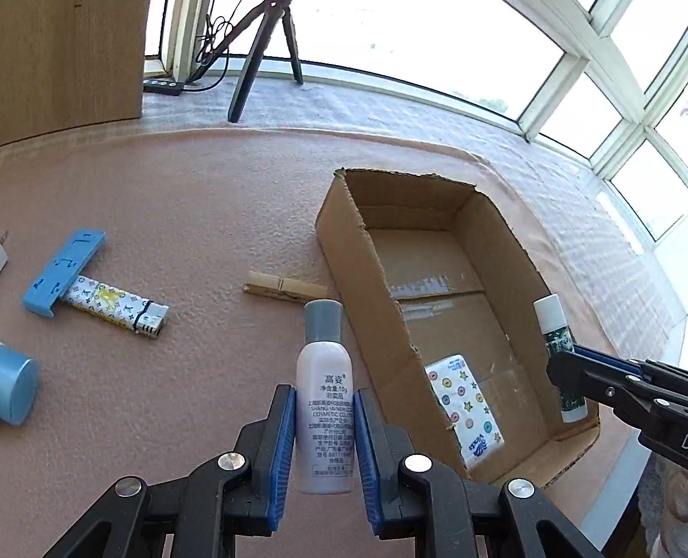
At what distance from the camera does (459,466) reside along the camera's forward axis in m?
0.158

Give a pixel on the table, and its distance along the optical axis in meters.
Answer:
(155, 205), 0.257 meters

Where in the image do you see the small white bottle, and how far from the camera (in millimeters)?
(325, 400), 112 millimeters

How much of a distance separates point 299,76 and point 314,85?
0.042m

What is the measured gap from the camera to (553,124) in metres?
0.975

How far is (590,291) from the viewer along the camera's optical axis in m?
0.484

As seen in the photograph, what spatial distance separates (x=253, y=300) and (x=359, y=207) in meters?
0.123

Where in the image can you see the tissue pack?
[462,405]

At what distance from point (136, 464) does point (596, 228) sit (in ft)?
3.235

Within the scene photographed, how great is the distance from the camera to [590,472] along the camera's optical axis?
258mm

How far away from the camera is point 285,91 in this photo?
1.521 ft

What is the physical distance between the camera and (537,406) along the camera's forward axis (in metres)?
0.274

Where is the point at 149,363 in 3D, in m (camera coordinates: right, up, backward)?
(-0.121, -0.051, -0.187)

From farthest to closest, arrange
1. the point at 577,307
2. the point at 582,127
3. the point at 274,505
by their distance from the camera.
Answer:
the point at 582,127 > the point at 577,307 > the point at 274,505

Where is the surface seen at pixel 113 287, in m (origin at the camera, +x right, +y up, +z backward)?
(-0.154, -0.003, -0.194)

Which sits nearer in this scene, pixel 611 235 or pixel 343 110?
pixel 343 110

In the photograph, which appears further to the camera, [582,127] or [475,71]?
[582,127]

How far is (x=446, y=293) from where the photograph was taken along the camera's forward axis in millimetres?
311

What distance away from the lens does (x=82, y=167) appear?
25.2 cm

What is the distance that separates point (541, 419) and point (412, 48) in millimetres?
675
